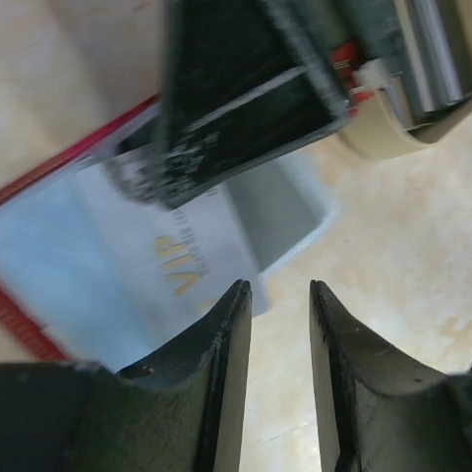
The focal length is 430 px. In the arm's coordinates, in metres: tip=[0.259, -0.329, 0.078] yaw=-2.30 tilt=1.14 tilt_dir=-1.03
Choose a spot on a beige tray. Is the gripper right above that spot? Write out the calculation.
Beige tray: at (375, 137)
Where the gripper would land: (201, 297)
Gap right in the picture ≈ 0.097 m
Gap up in the picture ≈ 0.097 m
Picture right, in the arm's axes = (cos(yaw), sin(yaw)) = (cos(-2.30), sin(-2.30)) = (-0.666, -0.746)
Picture up, in the arm's axes = (-sin(yaw), cos(yaw)) = (0.746, -0.666)
Move = gap right * picture right + gap up * picture up = 0.097 * (-0.666, -0.746) + 0.097 * (0.746, -0.666) = (0.008, -0.137) m
New position = tip + move = (0.259, -0.329) + (0.008, -0.137) = (0.267, -0.466) m
Length of the move = sqrt(0.008^2 + (-0.137)^2) = 0.137 m
Lined up (within 0.02 m)? 0.137 >= 0.02, so no
